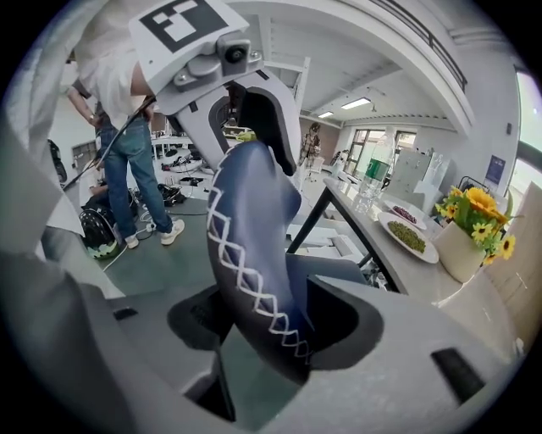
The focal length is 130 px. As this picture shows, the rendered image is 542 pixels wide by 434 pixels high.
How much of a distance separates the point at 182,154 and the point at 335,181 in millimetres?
1922

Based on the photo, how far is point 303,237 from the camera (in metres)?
0.587

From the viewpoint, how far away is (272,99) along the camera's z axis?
0.096m

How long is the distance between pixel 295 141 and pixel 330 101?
4.993 metres

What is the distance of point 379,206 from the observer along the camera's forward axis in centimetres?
30.7

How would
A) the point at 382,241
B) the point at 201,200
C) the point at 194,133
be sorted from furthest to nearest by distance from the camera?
the point at 201,200
the point at 382,241
the point at 194,133

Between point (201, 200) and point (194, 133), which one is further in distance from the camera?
point (201, 200)

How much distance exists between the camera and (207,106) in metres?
0.083

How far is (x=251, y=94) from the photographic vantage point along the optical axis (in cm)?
9.7

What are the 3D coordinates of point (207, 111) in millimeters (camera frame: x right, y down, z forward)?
(-55, -86, 84)

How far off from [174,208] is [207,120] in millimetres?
1654

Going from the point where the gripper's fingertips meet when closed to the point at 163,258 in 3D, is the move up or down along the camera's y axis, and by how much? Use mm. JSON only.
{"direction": "down", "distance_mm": 316}

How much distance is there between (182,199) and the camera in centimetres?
141.1

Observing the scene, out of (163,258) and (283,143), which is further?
(163,258)

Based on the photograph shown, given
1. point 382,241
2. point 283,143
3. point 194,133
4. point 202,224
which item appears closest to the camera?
point 194,133

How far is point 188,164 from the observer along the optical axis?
1.335 m

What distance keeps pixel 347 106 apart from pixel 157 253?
4.849 metres

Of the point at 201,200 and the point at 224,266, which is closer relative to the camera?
the point at 224,266

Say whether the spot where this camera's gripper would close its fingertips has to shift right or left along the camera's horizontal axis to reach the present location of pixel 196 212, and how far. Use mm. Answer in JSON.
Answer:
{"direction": "left", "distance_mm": 866}

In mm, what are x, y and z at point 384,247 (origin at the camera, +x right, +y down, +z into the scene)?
(170, 54, 153)

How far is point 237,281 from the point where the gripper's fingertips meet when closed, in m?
0.056

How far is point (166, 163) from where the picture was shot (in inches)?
53.76

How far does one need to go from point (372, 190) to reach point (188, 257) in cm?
121.3

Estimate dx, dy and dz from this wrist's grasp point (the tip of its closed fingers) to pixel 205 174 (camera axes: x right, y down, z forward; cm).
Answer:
(-79.0, -50.9, 127.1)

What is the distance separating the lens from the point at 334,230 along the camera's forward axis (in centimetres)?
138.4

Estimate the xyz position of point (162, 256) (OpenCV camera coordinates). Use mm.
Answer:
(-904, 358, 823)

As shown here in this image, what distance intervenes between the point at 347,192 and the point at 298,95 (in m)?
1.203
